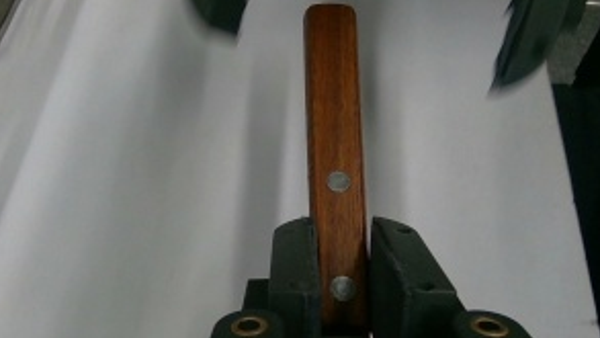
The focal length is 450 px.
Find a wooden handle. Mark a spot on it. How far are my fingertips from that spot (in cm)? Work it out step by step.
Where the fingertips would meet: pixel (340, 256), depth: about 11.4 cm
Wooden handle: pixel (336, 205), depth: about 9.8 cm
Ahead = object depth - fingertip depth = 9.8 - 11.4 = -1.6 cm
Right of the fingertips: about -0.2 cm
Down from the fingertips: about -1.2 cm
Straight-line distance = sqrt(ahead^2 + right^2 + down^2) = sqrt((-1.6)^2 + (-0.2)^2 + (-1.2)^2) = 2.0 cm
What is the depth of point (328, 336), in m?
0.091
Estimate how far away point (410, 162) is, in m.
0.193
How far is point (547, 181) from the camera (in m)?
0.193
